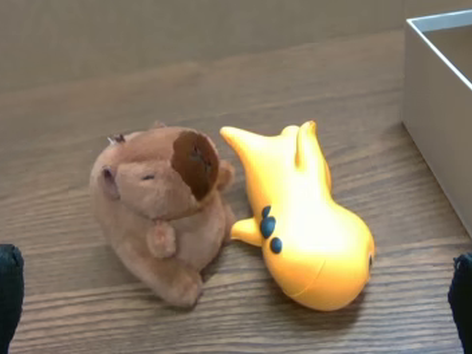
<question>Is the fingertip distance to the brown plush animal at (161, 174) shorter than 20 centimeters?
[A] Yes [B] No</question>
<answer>A</answer>
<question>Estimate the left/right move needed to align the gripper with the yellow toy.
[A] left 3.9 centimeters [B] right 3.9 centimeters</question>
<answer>B</answer>
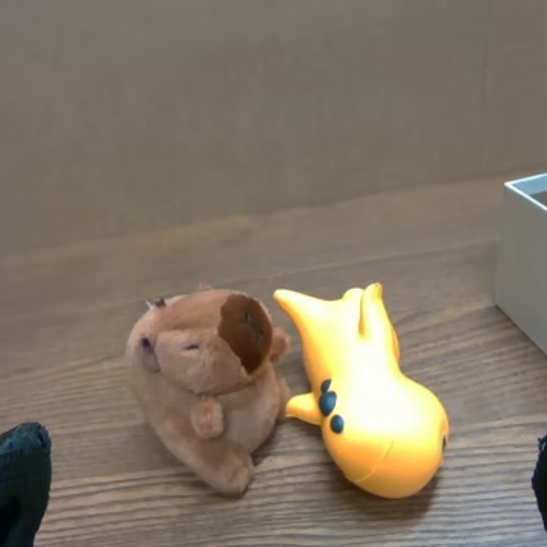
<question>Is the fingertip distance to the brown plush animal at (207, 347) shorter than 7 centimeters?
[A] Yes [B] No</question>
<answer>B</answer>
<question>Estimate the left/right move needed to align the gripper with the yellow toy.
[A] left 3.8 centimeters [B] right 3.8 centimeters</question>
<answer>B</answer>
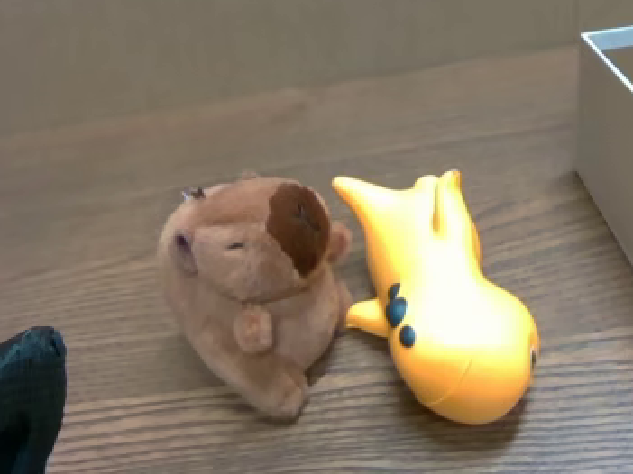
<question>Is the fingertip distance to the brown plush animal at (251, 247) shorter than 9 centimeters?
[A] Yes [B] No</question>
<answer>B</answer>
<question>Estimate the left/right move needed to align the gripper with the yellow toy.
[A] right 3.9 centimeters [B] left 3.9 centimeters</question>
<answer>A</answer>
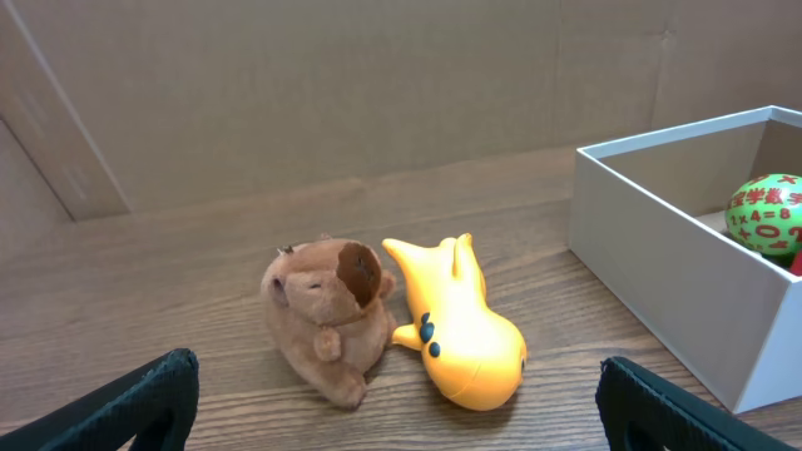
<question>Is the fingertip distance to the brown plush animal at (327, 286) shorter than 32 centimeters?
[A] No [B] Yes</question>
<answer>B</answer>
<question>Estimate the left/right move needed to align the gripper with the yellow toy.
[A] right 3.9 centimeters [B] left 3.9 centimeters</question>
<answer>A</answer>
